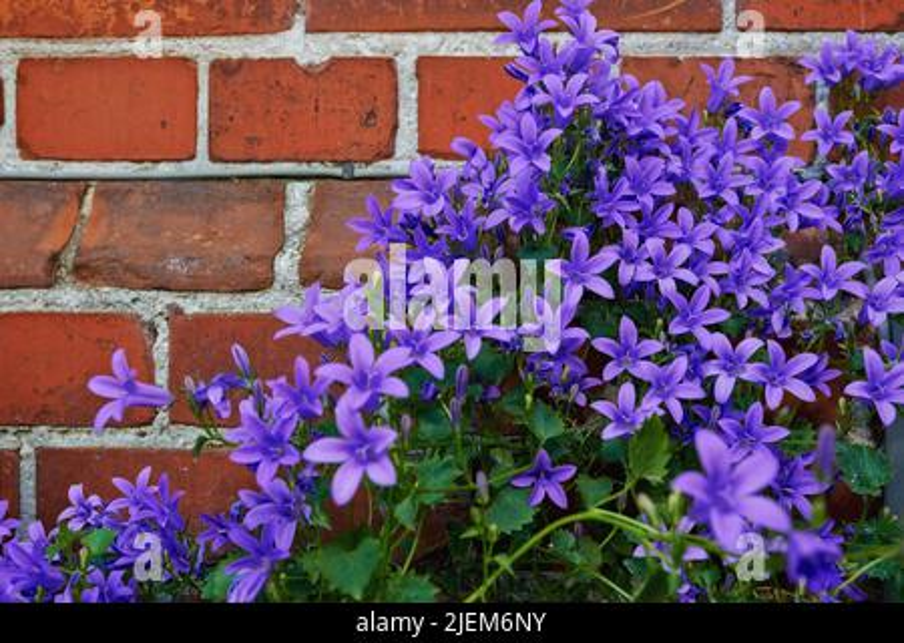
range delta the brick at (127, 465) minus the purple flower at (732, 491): 28 centimetres
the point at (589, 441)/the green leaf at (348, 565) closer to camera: the green leaf at (348, 565)
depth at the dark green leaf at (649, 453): 71 centimetres
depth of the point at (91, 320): 86 centimetres
